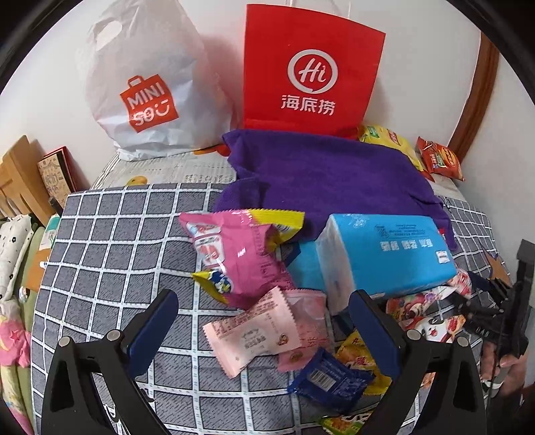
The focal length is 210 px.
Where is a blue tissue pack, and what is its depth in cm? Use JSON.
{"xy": [387, 256], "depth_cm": 15.8}
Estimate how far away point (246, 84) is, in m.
0.277
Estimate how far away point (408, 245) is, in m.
0.166
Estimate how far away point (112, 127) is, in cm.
25.7
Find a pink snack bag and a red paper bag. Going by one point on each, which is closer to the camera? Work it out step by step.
Pink snack bag: at (231, 243), depth ≈ 14.6 cm
Red paper bag: at (311, 64), depth ≈ 24.3 cm
Compare the depths: 14.6 < 24.3
Answer: pink snack bag
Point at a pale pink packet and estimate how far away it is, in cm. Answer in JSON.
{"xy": [266, 330], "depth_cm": 14.7}
